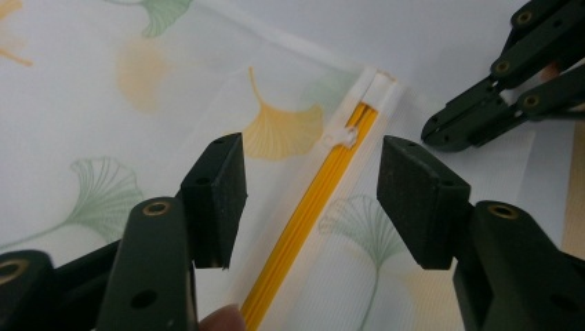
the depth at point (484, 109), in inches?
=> Its depth is about 5.8 in.
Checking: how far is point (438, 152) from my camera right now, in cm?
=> Somewhere near 16.6 cm.
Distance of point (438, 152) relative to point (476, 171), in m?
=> I'd say 0.023 m.
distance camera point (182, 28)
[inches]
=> The camera is 7.6 in from point (182, 28).
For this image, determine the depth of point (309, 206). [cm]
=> Around 14.6 cm.
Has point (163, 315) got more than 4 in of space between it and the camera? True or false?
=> false
